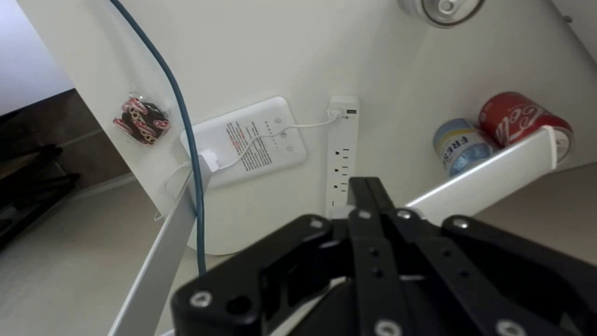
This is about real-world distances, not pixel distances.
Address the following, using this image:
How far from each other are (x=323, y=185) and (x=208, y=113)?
0.216 meters

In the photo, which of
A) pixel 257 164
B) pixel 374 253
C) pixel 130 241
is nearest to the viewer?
pixel 374 253

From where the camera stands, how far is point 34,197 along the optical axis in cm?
148.8

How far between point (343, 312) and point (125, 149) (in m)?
0.583

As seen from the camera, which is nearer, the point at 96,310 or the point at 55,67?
the point at 96,310

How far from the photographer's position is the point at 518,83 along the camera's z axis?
0.454 meters

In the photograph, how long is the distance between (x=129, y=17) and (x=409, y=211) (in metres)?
0.486

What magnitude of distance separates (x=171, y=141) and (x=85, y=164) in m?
1.211

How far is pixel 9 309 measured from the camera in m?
0.842

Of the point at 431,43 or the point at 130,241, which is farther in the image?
the point at 130,241

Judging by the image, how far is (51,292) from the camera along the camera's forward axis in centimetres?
83.6

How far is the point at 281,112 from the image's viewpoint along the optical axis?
0.506 m

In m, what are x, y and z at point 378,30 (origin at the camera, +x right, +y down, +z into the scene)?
(0.101, -0.181, 0.444)

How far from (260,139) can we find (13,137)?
59.72 inches

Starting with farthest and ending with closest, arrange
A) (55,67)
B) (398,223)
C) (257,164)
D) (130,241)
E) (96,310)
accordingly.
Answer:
(55,67) → (130,241) → (96,310) → (257,164) → (398,223)

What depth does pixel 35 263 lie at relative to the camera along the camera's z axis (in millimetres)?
1025

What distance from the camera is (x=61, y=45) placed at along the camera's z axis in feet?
1.654

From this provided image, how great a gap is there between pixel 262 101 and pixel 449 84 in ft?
0.860

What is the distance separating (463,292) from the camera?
80 mm

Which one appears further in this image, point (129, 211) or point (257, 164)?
point (129, 211)

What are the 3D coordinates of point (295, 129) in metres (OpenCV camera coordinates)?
(-0.008, -0.062, 0.516)

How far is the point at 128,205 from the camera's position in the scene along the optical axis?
118.7cm

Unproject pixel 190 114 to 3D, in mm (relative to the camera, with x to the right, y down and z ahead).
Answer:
(-171, -88, 534)
